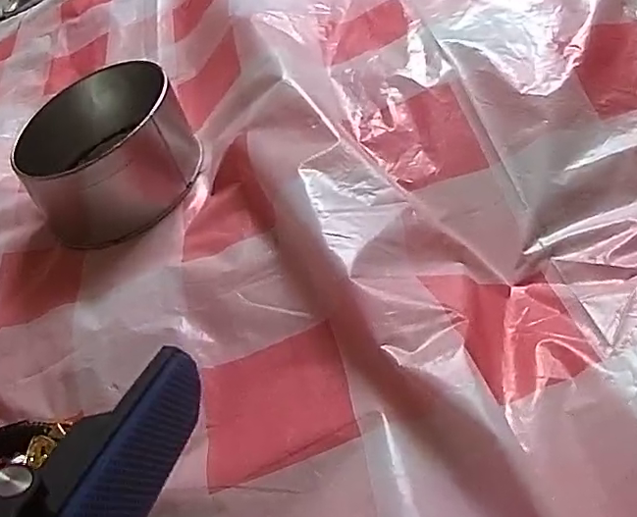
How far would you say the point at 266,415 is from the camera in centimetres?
20.9

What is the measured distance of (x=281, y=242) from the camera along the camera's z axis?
25.4cm

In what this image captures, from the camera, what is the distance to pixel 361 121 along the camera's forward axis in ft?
0.935

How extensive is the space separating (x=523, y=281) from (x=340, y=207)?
0.074m

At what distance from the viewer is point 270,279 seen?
0.811 ft

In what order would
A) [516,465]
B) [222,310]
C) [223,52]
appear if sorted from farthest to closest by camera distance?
[223,52]
[222,310]
[516,465]

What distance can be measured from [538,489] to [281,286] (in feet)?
0.439

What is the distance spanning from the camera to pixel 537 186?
9.27 inches

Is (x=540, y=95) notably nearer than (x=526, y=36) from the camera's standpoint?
Yes

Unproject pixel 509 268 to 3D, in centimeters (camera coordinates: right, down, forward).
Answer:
(7.2, 0.4, 22.2)

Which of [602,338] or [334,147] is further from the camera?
[334,147]

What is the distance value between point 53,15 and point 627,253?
1.747ft

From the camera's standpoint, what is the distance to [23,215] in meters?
0.332

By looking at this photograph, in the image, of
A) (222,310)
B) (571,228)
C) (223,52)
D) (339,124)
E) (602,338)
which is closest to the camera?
(602,338)

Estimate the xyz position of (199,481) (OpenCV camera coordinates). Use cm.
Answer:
(-4.4, 7.8, 20.1)

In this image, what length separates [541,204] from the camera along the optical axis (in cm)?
23.1

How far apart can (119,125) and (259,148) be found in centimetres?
13.5

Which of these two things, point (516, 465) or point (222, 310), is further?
point (222, 310)

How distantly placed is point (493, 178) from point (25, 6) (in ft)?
1.973

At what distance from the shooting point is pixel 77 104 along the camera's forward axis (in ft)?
1.110

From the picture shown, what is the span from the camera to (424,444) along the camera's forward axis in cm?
17.0

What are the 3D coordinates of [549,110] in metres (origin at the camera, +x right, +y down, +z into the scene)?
(0.102, -0.066, 0.250)
